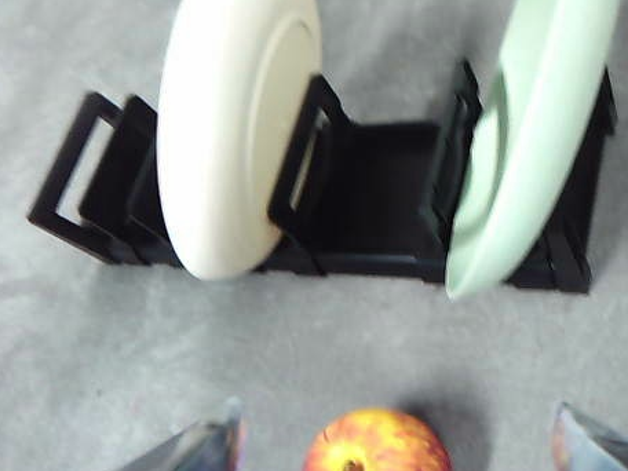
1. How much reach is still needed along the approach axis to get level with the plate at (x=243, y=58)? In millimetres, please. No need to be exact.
199 millimeters.
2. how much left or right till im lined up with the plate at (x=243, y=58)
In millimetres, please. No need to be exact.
73 millimeters left.
